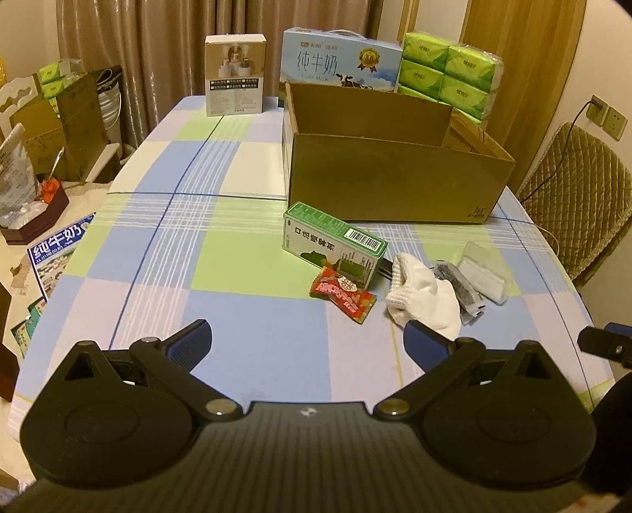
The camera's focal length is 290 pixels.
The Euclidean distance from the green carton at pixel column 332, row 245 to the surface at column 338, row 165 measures 0.096 m.
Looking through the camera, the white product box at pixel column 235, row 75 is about 0.549 m away.
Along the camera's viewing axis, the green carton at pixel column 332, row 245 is 0.311 m out.
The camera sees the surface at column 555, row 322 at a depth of 0.312 m.
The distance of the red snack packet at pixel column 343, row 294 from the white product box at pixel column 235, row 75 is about 0.532 m.
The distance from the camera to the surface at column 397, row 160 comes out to 0.334 m.
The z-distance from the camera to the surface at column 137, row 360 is 0.077 m.
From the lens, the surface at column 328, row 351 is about 0.273 m away.
